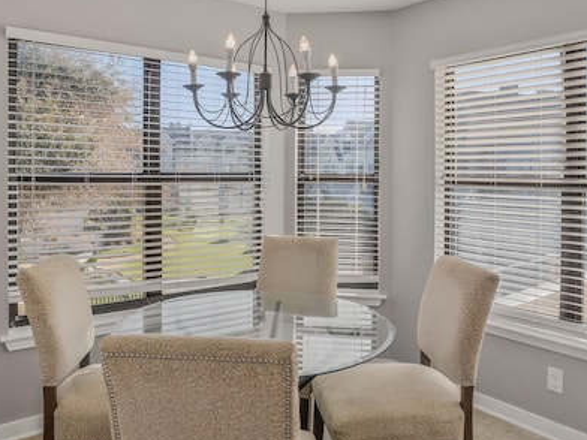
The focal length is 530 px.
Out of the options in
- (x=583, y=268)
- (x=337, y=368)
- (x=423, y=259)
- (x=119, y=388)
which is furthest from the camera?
(x=423, y=259)

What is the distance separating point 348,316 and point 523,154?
142cm

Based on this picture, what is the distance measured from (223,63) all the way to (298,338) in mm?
2035

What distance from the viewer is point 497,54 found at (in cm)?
302

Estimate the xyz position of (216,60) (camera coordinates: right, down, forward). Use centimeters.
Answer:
(-50, -104, 340)

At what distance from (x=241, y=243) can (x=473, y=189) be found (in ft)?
5.09

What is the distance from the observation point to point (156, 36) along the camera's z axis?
317 cm

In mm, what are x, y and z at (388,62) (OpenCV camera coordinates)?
(658, -1096, 3632)

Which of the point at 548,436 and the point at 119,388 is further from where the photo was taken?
the point at 548,436

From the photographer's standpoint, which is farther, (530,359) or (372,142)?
(372,142)

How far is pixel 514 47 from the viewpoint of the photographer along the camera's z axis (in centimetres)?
293

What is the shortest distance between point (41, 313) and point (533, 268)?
2.50 metres

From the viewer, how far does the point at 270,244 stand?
10.3ft

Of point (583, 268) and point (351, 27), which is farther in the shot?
point (351, 27)

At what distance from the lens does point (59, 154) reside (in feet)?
9.47

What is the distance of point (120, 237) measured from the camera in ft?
10.2

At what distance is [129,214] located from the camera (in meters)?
3.13

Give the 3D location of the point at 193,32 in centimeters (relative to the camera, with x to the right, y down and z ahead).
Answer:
(-63, -120, 332)

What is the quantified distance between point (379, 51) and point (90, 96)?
1.93m

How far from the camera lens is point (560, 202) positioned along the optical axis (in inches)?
113

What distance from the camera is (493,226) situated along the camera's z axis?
3.18 m

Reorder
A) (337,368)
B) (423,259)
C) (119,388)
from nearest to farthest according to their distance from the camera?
1. (119,388)
2. (337,368)
3. (423,259)

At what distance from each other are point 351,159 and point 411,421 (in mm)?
2070
